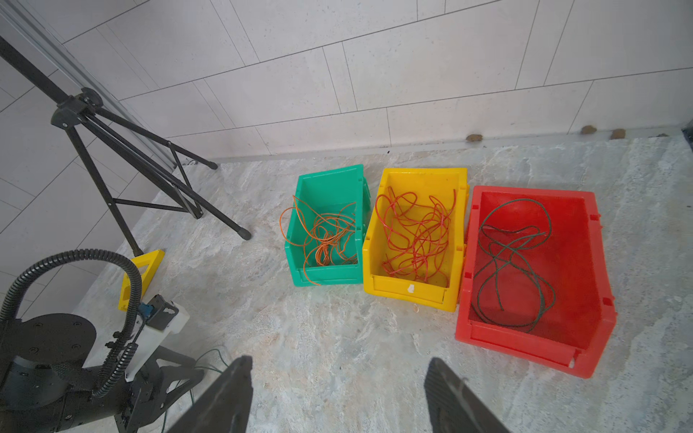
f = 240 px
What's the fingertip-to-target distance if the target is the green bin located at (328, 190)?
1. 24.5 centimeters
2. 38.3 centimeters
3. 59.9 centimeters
2
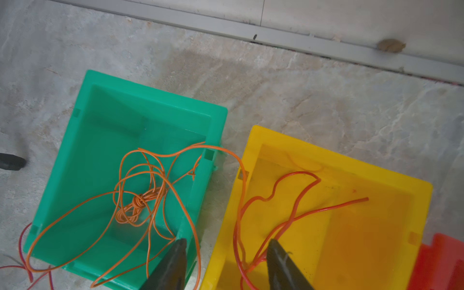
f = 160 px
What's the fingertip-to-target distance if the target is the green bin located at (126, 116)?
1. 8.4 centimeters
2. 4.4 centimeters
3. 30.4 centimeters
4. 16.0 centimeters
4
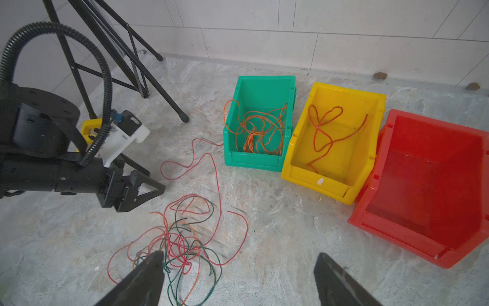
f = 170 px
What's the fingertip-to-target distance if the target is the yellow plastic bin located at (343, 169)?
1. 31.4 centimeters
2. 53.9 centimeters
1
